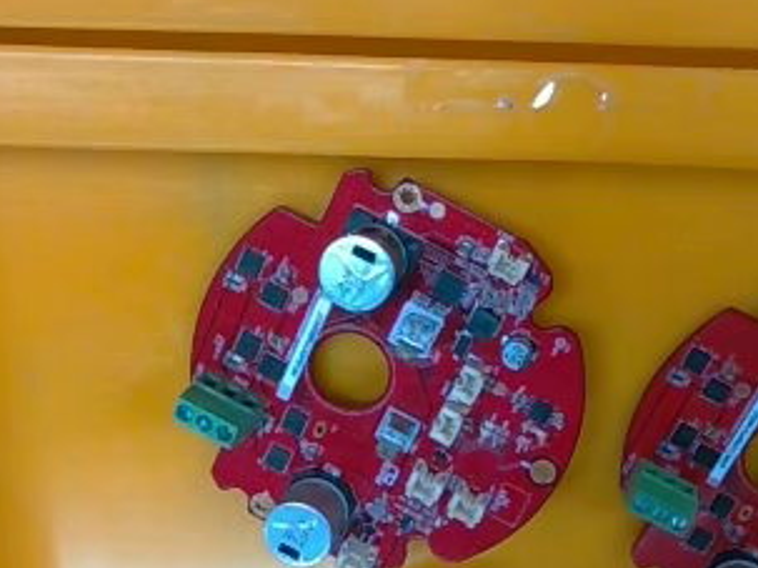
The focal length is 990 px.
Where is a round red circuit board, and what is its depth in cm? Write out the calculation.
Pixel: (471, 419)
Endpoints: (217, 278), (556, 476)
Size in the image = sqrt((556 - 217)^2 + (476 - 278)^2) = 393 px
Physical size: about 9.0 cm
Depth = focal length * physical size / size in the image = 990 * 9.0 / 393 = 22.7 cm
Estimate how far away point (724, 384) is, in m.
0.233
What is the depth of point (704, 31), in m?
0.146
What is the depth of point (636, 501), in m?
0.235
